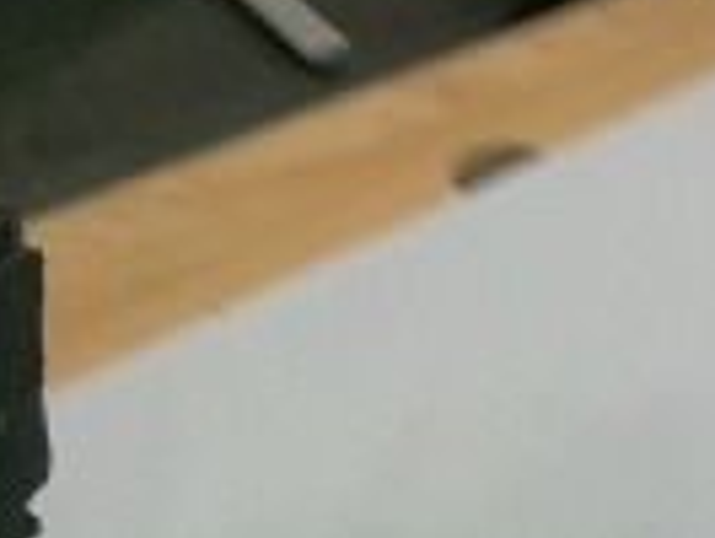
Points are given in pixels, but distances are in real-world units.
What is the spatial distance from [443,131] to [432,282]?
118 mm

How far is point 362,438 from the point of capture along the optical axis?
14.02 inches

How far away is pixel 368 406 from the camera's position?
0.366 m

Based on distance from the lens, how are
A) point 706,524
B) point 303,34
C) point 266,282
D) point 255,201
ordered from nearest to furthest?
point 706,524, point 266,282, point 255,201, point 303,34

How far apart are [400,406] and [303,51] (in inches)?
50.64

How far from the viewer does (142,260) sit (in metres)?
0.436

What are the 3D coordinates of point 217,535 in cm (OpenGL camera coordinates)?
(-3.7, -7.2, -32.9)

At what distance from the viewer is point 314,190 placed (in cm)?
47.1

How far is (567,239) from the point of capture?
0.428 m

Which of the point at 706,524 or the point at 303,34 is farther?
the point at 303,34

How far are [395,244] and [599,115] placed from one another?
0.486 feet

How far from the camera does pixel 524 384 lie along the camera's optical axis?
374 millimetres

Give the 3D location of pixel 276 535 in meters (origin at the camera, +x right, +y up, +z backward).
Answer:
(-0.021, -0.073, -0.329)

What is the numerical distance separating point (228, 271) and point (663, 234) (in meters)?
0.163

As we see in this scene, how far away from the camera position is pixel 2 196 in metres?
1.386

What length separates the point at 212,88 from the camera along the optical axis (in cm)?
156.5

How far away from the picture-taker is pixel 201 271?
17.00 inches

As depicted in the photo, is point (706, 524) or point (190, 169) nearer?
point (706, 524)

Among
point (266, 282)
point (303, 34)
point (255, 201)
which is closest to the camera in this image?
point (266, 282)

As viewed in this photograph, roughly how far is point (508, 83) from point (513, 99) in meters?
0.013

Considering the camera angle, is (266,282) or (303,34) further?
(303,34)

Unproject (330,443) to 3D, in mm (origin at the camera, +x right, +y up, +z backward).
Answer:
(-7, -52, -353)

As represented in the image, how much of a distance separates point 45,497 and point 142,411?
0.038m
